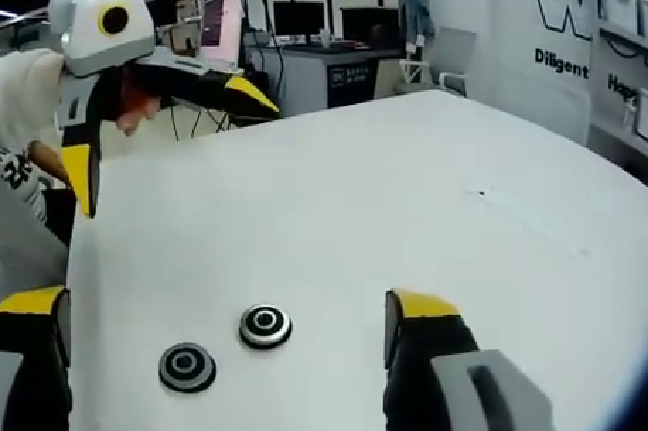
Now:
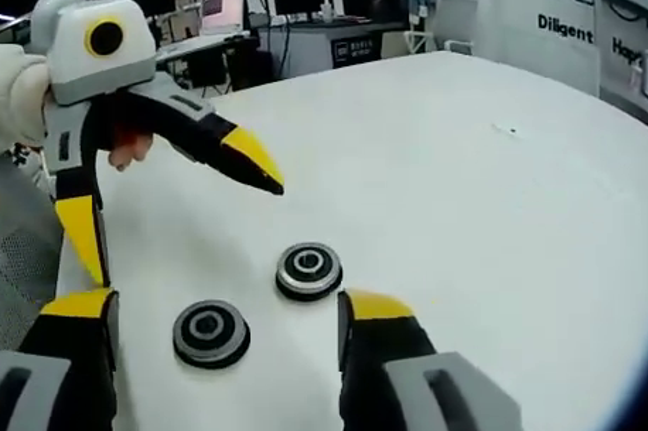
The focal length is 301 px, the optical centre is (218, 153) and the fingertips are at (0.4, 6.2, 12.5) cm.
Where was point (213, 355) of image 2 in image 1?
[189, 383]
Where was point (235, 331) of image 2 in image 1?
[205, 367]
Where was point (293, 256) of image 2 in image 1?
[253, 314]
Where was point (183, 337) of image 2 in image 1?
[166, 369]
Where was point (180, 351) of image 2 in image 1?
[164, 379]
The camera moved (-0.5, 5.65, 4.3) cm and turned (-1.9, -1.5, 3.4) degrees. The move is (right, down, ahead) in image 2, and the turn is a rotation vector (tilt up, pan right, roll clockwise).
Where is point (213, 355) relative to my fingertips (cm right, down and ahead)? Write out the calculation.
Same point in image 1: (189, 383)
Lens distortion: too large to triangulate
Depth ≈ 13.1 cm
Right of the camera ≈ -0.3 cm
Down from the camera ≈ 10.5 cm
From the fingertips = (right, down, depth) − fingertips = (-0.3, 10.5, 13.1) − (0.4, 6.2, 12.5) = (-0.7, 4.3, 0.6) cm
Would closing now pinch that exact spot? no
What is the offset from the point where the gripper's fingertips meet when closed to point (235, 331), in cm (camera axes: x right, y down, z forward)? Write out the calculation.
Same point in image 1: (205, 367)
Lens distortion: too large to triangulate
Depth ≈ 14.2 cm
Right of the camera ≈ 0.9 cm
Down from the camera ≈ 9.6 cm
From the fingertips = (right, down, depth) − fingertips = (0.9, 9.6, 14.2) − (0.4, 6.2, 12.5) = (0.5, 3.4, 1.7) cm
Would closing now pinch that exact spot? no
